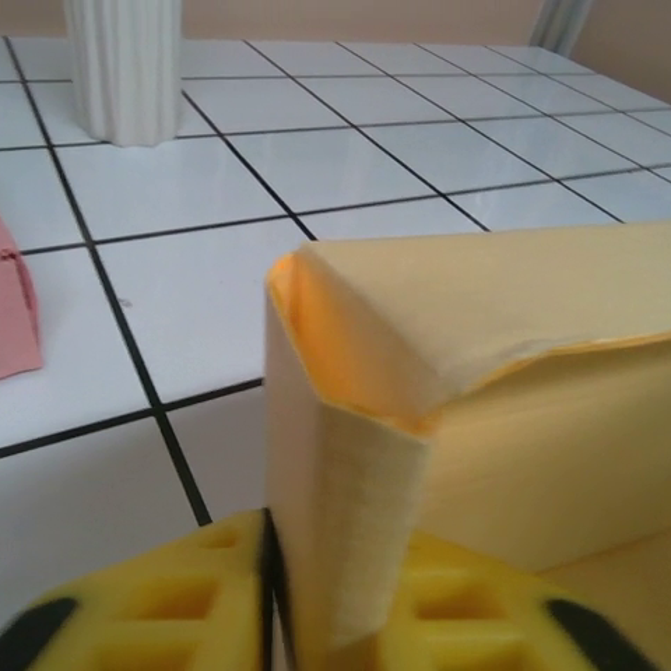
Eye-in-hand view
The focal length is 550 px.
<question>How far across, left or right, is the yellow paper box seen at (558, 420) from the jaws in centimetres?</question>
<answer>5.6 centimeters right</answer>
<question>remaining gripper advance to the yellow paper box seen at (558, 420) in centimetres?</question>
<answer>3.4 centimeters</answer>
